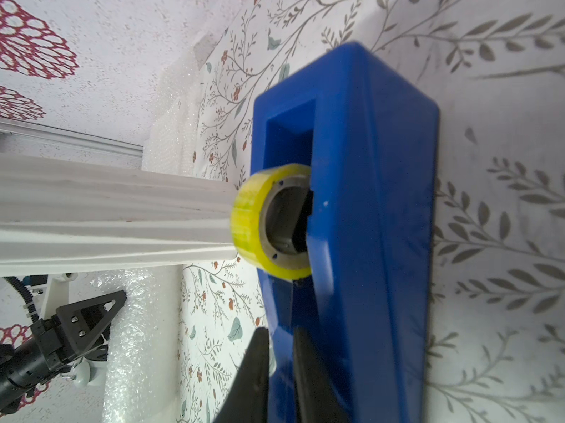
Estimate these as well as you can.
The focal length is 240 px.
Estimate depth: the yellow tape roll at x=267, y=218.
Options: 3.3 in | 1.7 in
3.3 in
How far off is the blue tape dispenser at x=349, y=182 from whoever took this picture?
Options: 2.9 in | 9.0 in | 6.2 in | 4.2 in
2.9 in
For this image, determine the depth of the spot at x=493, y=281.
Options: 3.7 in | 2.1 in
3.7 in
